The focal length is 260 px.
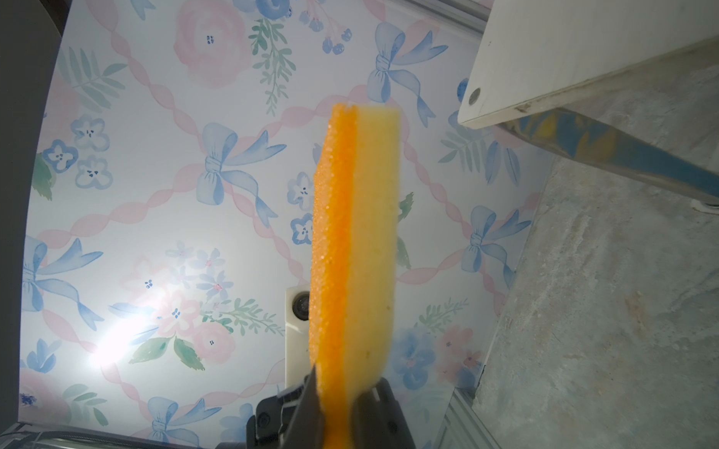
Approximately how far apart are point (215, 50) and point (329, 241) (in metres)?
0.56

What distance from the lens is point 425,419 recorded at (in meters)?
0.65

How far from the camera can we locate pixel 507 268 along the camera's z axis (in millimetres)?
637

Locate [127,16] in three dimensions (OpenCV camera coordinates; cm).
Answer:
(-40.9, -34.6, 42.3)

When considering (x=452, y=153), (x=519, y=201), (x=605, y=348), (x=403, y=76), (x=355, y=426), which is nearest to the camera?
(x=355, y=426)

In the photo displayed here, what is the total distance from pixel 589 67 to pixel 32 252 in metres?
0.77

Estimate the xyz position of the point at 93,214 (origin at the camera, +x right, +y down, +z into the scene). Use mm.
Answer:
(-486, -18, 431)

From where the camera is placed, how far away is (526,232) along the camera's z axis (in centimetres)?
63.6

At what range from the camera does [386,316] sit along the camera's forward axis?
74 millimetres

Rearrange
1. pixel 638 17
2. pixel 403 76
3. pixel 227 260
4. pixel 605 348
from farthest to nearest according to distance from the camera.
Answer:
pixel 403 76 > pixel 227 260 > pixel 605 348 > pixel 638 17

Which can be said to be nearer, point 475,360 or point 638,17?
point 638,17

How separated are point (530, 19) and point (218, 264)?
538 millimetres

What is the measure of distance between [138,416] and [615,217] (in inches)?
37.90

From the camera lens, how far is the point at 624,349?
0.38m

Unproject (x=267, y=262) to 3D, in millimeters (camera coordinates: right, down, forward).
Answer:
(-189, 71, 510)

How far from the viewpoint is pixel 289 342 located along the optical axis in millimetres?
200

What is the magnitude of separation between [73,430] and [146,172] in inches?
21.42

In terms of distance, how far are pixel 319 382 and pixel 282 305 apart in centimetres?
50.0

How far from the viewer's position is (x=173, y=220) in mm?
463

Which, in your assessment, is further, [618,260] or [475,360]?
[475,360]

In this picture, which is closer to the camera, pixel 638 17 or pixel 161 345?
pixel 638 17

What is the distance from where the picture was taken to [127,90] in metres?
0.43

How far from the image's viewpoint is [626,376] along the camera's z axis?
371mm
